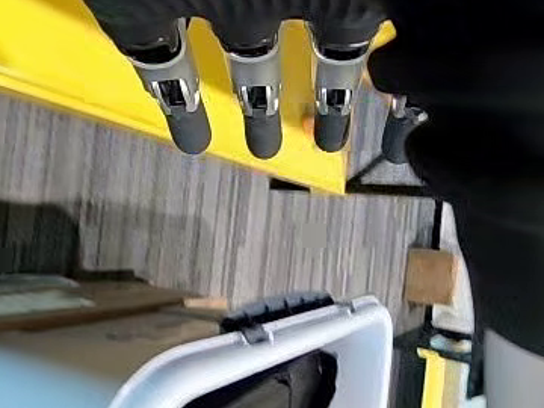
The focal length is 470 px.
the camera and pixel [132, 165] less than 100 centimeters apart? Yes.
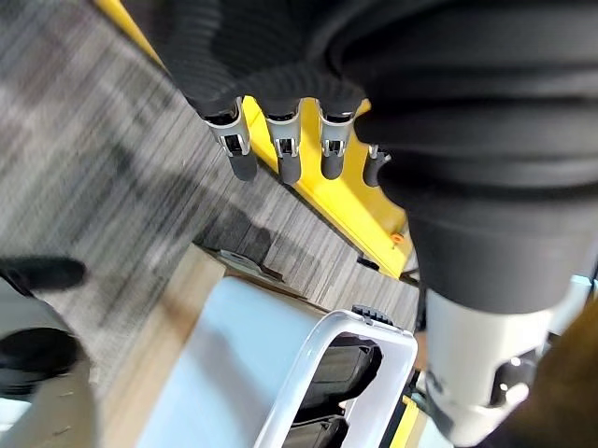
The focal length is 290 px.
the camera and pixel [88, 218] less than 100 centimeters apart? Yes.
